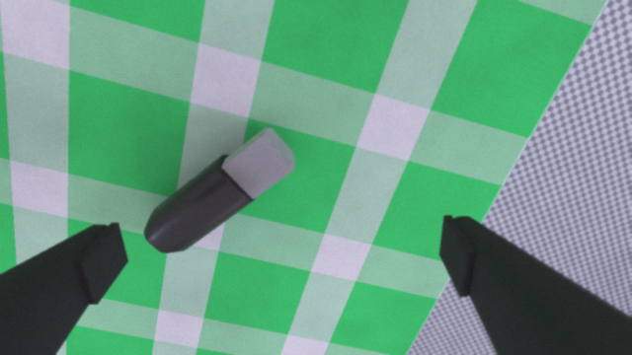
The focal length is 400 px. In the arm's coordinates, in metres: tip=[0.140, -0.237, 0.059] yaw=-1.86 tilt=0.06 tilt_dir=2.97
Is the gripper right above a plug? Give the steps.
Plug: at (218, 192)
Where the gripper would land: (288, 178)
Error right in the picture ~ -0.020 m
Error up in the picture ~ 0.003 m
Picture right, in the arm's axes = (cos(yaw), sin(yaw)) = (cos(-1.86), sin(-1.86)) = (-0.285, -0.958)
Picture up, in the arm's axes = (-sin(yaw), cos(yaw)) = (0.958, -0.285)
Move = error right * picture right + error up * picture up = -0.020 * (-0.285, -0.958) + 0.003 * (0.958, -0.285) = (0.009, 0.018) m
Goal = tip + move = (0.140, -0.237) + (0.009, 0.018) = (0.149, -0.219) m
Length of the move = sqrt(0.009**2 + 0.018**2) = 0.02012 m
Lined up (within 0.02 m)? 0.02012 >= 0.02, so no
